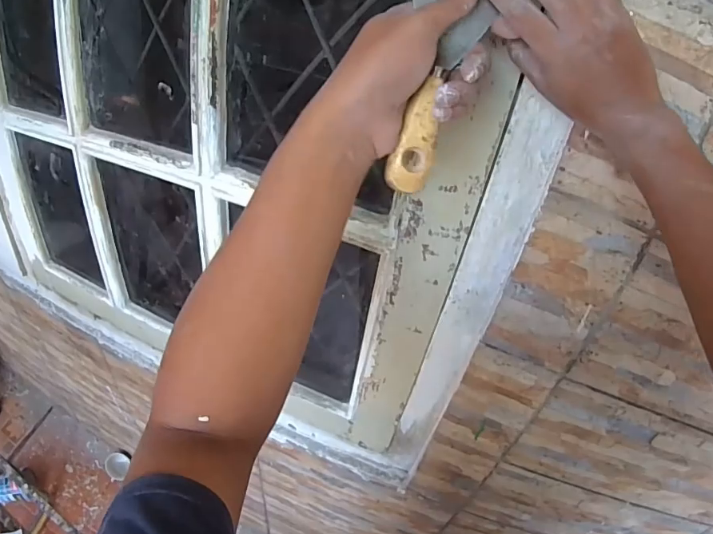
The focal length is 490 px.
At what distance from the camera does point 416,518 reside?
33.83 inches

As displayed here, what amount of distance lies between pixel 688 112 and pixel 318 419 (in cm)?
70.1

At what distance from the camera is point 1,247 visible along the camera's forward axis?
949 mm

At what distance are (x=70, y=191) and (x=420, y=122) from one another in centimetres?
70.9

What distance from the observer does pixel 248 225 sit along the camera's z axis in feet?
0.96

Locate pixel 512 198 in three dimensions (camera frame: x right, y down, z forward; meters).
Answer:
(0.144, -0.065, 0.436)

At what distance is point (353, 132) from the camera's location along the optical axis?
28.3 centimetres

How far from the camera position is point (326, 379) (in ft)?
2.47

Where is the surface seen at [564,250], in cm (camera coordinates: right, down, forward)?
(19.0, -1.7, 42.3)

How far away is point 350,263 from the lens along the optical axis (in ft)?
2.46

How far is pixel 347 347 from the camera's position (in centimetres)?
72.9

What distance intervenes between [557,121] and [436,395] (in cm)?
40.8

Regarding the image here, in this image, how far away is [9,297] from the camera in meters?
1.08

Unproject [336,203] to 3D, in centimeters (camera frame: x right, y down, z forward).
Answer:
(-1.2, -3.9, 30.1)

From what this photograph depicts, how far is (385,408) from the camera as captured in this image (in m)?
0.71

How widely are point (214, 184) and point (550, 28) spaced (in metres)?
0.42

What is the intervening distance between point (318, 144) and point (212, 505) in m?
0.22
